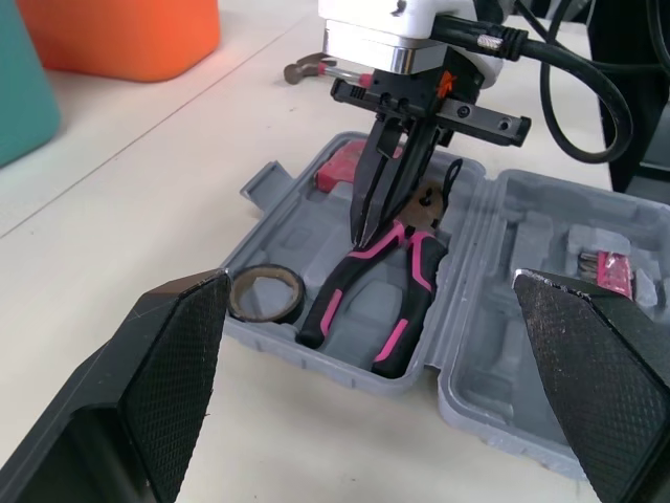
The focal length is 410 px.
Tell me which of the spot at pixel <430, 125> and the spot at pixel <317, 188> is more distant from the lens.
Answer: The spot at pixel <317, 188>.
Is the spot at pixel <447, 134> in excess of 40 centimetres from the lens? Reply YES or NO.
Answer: NO.
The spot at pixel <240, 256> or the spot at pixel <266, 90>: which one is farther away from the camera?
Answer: The spot at pixel <266, 90>.
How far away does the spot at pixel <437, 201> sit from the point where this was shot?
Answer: 27.8 centimetres.
